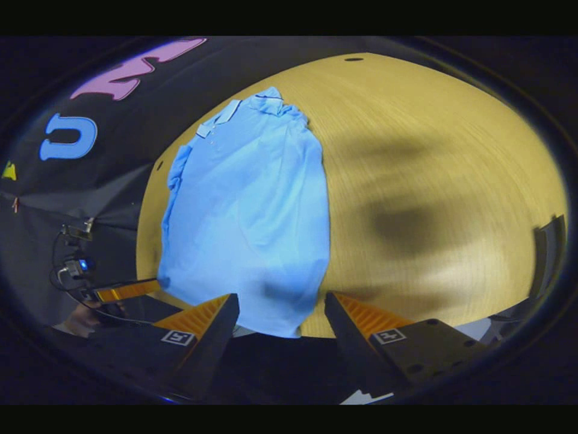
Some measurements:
what depth is the spot at (x=173, y=199) at
Answer:
394 millimeters.
In three-dimensional space, how far apart are the spot at (x=124, y=209) and the spot at (x=424, y=288)?
Answer:
1127 millimeters.
Seen from the camera, which is farther off, the spot at (x=308, y=115) or the spot at (x=424, y=288)?
Answer:
The spot at (x=308, y=115).
Report the depth value at the spot at (x=370, y=277).
Answer:
150 millimeters.
Please determine how far apart the spot at (x=226, y=221) and the spot at (x=308, y=115) are.
Answer:
218 millimeters.
How far away does the spot at (x=292, y=255) sit from the point where this was shot?
Answer:
187 millimeters.
quick check: the spot at (x=226, y=221) or the spot at (x=124, y=209) closer to cam?
Answer:
The spot at (x=226, y=221).
